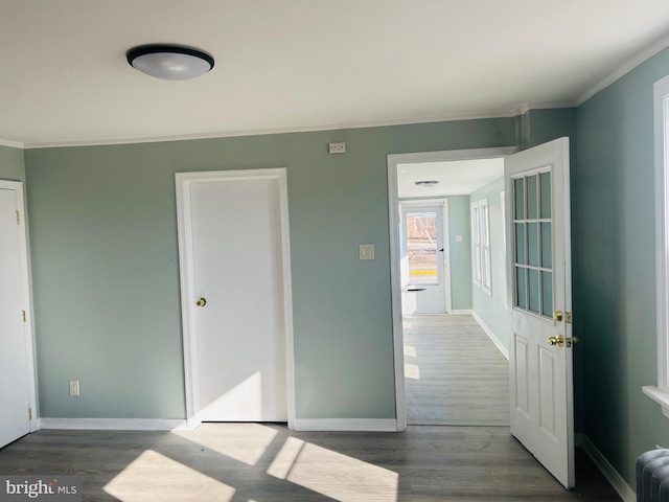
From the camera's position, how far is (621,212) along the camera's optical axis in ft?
8.04

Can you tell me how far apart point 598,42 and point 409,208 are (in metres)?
6.79

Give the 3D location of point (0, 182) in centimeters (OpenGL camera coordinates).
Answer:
(-246, 51, -341)

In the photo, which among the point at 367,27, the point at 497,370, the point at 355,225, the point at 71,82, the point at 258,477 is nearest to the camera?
the point at 367,27

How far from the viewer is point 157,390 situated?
3621 millimetres

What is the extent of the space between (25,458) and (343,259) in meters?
2.60

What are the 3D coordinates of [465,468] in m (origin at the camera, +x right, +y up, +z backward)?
(0.81, -1.35, -2.87)

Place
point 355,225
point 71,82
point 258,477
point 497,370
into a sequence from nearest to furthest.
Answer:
point 71,82 < point 258,477 < point 355,225 < point 497,370

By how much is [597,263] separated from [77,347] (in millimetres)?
3800

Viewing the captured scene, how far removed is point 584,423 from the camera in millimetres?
3094

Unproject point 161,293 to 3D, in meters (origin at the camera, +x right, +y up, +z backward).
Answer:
(-1.34, -0.33, -3.58)

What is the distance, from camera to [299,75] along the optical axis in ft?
7.60

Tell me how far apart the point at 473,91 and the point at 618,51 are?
75 centimetres

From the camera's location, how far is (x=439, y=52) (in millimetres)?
2072

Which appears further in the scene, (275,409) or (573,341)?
(275,409)

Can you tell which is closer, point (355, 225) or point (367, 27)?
point (367, 27)

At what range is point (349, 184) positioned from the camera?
11.0 feet

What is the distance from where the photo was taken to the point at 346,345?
3426 mm

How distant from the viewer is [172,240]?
3551 mm

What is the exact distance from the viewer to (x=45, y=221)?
3.66m

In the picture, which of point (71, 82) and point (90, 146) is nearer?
point (71, 82)

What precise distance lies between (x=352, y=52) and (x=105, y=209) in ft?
8.20

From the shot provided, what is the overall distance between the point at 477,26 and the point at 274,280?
7.60ft
